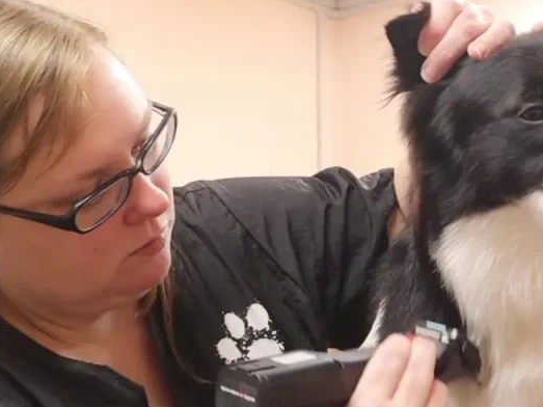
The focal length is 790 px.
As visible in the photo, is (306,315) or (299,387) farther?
(306,315)

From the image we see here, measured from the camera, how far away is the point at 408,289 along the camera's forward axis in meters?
1.08

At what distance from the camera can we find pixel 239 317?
110 centimetres

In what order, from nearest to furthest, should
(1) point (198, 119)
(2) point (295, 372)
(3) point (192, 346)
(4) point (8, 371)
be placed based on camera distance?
(2) point (295, 372) < (4) point (8, 371) < (3) point (192, 346) < (1) point (198, 119)

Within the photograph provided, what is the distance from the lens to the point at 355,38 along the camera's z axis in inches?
127

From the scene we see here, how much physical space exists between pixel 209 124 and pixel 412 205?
1.79 m

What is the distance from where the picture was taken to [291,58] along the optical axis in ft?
10.4

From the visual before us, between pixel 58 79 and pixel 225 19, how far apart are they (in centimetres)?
217

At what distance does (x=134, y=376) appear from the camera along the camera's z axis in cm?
101

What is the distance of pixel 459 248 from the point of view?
106 centimetres

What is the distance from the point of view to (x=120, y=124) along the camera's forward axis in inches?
35.4

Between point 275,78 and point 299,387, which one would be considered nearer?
point 299,387

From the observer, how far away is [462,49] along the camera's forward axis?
104 centimetres

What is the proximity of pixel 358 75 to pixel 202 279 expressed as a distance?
7.34 ft

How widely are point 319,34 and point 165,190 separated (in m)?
2.40

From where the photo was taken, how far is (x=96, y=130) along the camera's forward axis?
2.87ft

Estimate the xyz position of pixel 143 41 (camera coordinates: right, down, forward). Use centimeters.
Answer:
(-42, -54, 267)

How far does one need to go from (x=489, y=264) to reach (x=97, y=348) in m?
0.52

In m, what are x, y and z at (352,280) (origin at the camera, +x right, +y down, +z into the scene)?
(0.12, 0.12, 1.20)

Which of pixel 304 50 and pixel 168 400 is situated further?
pixel 304 50

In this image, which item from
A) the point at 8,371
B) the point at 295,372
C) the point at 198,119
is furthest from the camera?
the point at 198,119

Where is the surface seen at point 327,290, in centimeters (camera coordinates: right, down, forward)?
(9, 13, 121)

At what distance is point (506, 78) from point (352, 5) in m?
2.31
